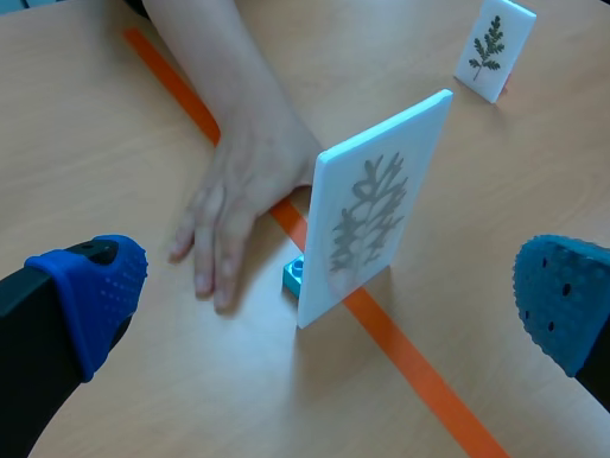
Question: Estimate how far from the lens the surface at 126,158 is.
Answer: 0.386 meters.

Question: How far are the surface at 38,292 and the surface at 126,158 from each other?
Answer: 0.334 meters.

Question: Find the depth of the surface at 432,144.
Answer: 0.258 meters.

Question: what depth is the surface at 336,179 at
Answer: 0.214 meters.

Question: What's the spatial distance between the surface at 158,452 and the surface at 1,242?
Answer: 0.194 meters.

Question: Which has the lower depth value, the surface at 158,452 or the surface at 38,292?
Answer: The surface at 38,292.

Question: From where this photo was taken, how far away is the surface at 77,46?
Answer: 0.469 meters.

